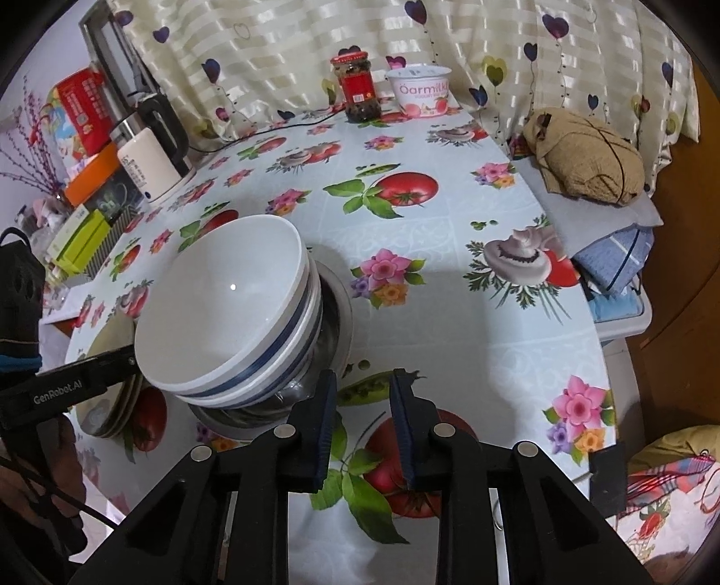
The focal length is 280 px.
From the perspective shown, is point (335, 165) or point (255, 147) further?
point (255, 147)

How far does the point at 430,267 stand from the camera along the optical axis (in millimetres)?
208

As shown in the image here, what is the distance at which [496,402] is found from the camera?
0.143 m

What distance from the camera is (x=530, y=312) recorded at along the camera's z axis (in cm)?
16.7

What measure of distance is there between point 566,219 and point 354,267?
1.489 feet

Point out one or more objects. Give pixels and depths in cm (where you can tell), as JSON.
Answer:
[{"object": "yogurt tub", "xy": [421, 89], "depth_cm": 33.5}, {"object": "steel bowl", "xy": [335, 316]}, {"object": "white kettle", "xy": [148, 166], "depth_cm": 40.7}, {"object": "red-lidded jar", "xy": [357, 84], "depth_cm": 35.3}]

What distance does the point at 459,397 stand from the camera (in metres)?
0.151

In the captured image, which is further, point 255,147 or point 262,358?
point 255,147

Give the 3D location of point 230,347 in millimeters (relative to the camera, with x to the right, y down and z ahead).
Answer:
(-75, 24, 148)

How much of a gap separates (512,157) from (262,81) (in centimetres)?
59.2

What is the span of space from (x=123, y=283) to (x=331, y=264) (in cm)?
38.1

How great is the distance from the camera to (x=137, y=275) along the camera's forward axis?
0.330 metres

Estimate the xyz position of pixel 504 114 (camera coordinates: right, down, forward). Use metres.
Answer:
(0.325, -0.429, 0.448)

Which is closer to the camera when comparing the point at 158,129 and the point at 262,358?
the point at 262,358

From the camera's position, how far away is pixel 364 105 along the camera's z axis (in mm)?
388

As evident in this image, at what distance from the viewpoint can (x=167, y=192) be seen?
0.471 meters

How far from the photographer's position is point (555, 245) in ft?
0.594

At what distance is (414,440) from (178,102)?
28.95 inches
